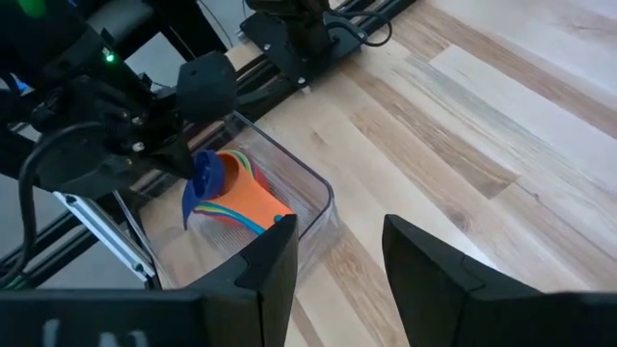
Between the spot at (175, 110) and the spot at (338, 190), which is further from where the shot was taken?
the spot at (338, 190)
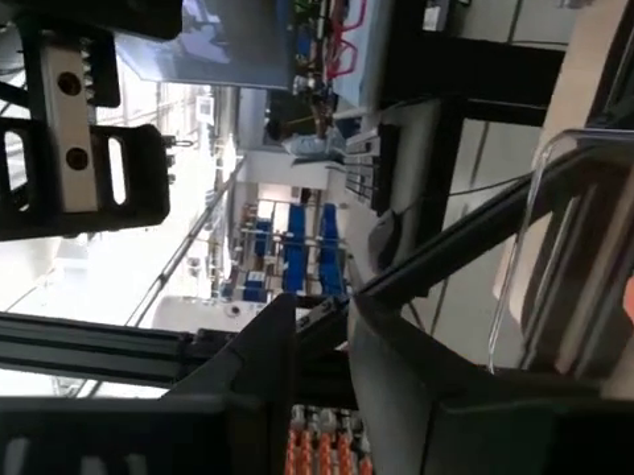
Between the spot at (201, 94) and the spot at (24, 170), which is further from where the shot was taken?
the spot at (201, 94)
